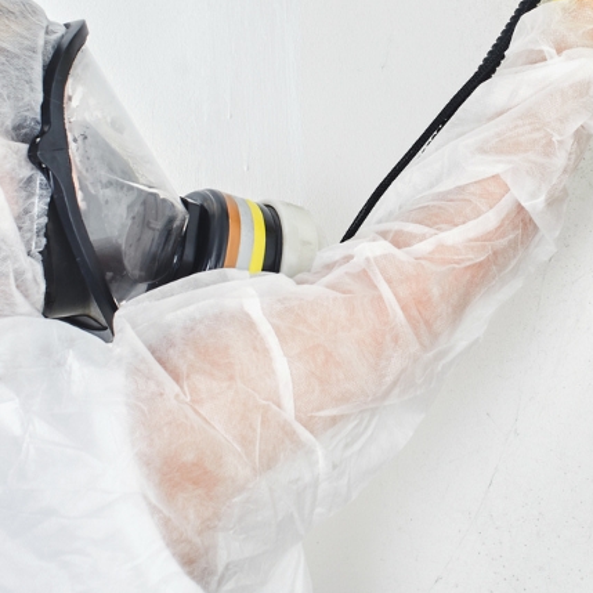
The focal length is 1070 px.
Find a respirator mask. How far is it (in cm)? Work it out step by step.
Pixel: (136, 206)
Edge pixels: (40, 133), (302, 273)
Size in the image = √((302 - 40)² + (273 - 133)²) = 297 px
True size ≈ 17.9 cm
Distance = focal length × true size / size in the image = 1070 × 17.9 / 297 = 64.5 cm
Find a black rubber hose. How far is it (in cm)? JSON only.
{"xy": [491, 55], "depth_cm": 81.4}
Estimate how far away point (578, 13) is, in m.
0.792
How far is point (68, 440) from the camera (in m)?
0.567
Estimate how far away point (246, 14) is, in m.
0.957
